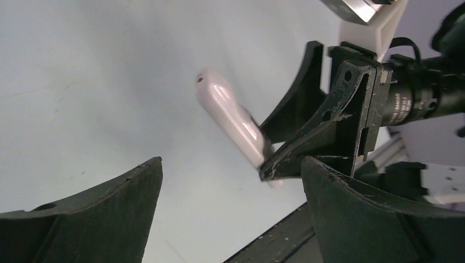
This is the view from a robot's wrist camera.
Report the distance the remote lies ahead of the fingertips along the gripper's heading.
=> Around 4.4 cm.
